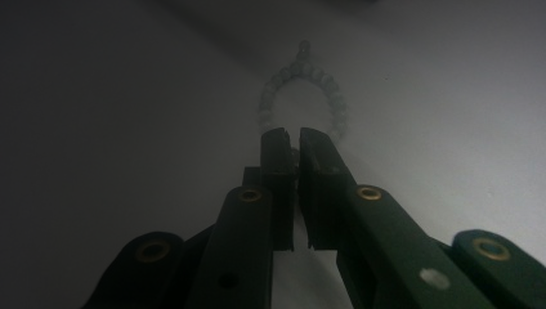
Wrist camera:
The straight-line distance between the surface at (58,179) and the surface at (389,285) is 134 millimetres.
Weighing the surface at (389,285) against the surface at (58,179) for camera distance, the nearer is the surface at (389,285).
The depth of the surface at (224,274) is 50 millimetres.
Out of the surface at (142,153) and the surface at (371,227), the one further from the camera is the surface at (142,153).
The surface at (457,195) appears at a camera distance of 108 millimetres.
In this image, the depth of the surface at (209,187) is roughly 115 millimetres.
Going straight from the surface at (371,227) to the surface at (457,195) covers 68 millimetres.
